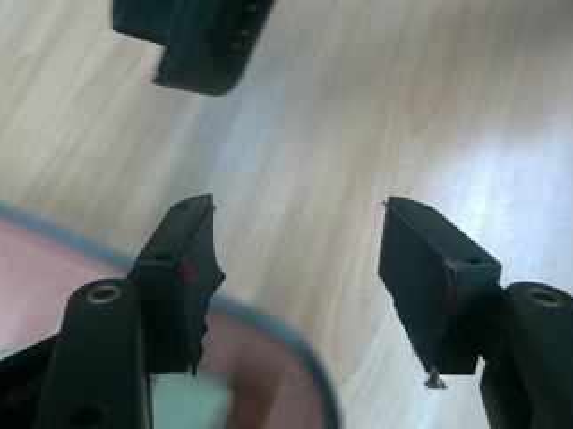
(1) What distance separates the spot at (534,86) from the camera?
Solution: I'd estimate 9.6 in.
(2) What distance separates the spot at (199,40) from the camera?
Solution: I'd estimate 4.1 in.
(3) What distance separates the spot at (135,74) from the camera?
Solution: I'd estimate 10.4 in.
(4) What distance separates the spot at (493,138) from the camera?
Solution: I'd estimate 9.2 in.
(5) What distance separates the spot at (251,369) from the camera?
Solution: I'd estimate 7.7 in.
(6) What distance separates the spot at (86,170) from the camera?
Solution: I'd estimate 9.6 in.
